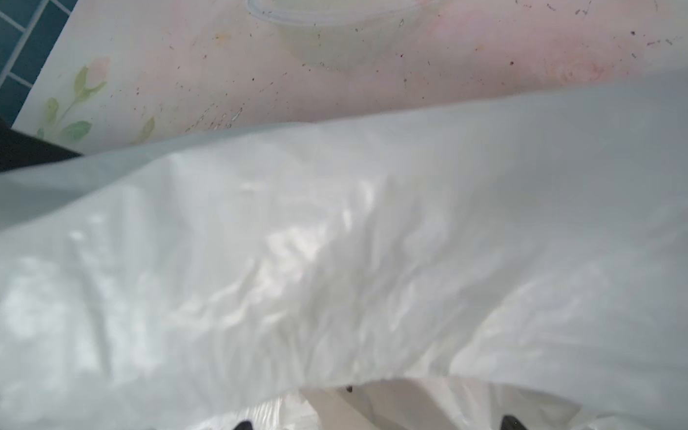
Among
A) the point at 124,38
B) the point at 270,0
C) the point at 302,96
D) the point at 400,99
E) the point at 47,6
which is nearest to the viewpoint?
the point at 400,99

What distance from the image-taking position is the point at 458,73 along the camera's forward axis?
311 millimetres

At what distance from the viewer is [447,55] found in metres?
0.321

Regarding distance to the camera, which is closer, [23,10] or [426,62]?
[426,62]

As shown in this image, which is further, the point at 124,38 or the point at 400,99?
the point at 124,38

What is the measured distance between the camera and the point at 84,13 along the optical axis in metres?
0.540

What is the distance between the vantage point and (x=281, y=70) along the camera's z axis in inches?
15.13

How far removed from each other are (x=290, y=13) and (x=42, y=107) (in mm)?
380

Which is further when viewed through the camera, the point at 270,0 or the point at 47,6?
the point at 47,6

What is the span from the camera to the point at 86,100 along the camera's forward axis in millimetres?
483

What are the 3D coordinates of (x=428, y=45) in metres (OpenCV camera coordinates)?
(0.084, -0.153, 0.331)

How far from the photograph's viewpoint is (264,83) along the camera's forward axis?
0.387m

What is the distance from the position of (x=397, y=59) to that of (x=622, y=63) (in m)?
0.191

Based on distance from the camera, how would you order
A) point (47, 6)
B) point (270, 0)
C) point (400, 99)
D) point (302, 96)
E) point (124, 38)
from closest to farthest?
point (400, 99) < point (302, 96) < point (270, 0) < point (124, 38) < point (47, 6)

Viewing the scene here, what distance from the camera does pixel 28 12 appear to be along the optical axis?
21.75 inches

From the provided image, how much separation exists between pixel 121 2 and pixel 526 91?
55.0cm

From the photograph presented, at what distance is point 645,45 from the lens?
0.262 m

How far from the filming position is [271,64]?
1.285 feet

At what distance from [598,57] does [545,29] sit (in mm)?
51

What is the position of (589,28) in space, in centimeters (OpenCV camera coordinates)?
(21.3, -15.1, 28.2)

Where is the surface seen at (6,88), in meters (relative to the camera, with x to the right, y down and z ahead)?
(-0.492, -0.171, 0.549)

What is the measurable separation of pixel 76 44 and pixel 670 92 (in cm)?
70.2

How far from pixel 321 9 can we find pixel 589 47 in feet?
0.887
